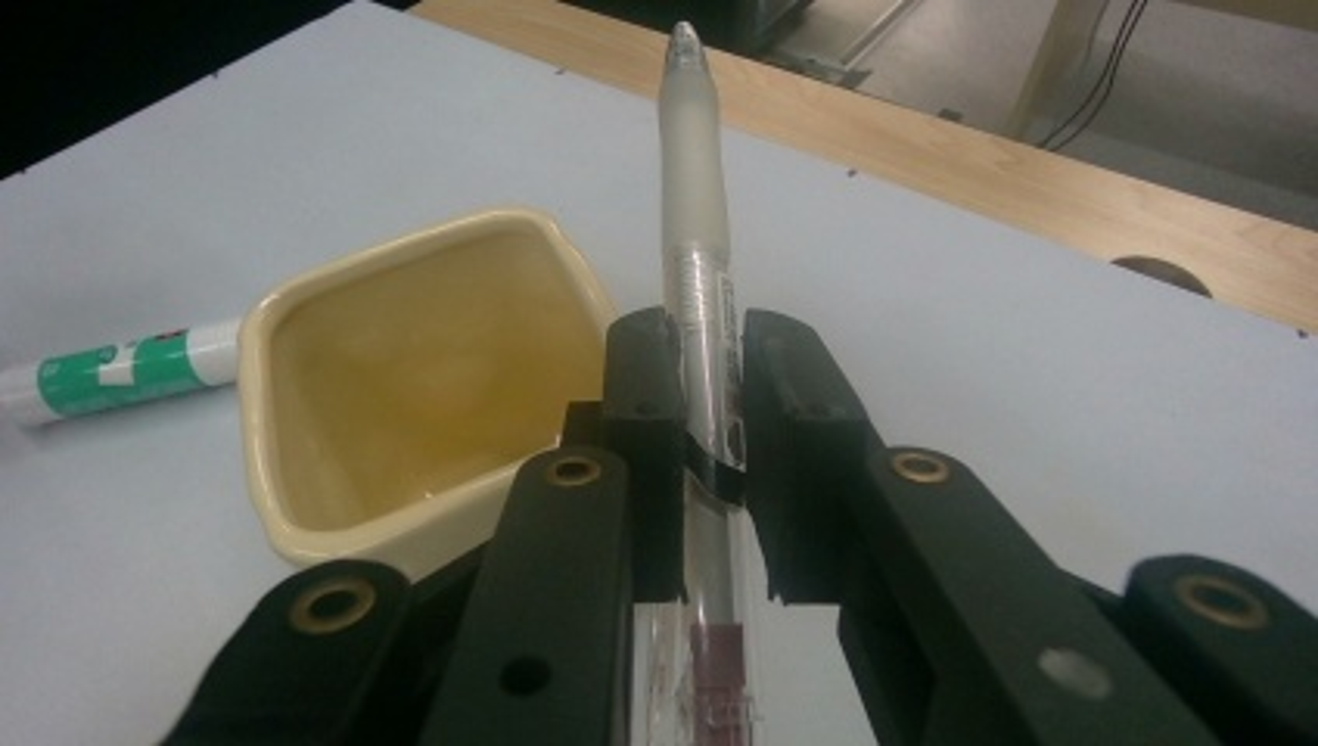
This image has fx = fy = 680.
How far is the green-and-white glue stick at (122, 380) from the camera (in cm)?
27.2
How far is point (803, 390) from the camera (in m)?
0.08
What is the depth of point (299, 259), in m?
0.33
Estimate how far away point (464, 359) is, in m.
0.21
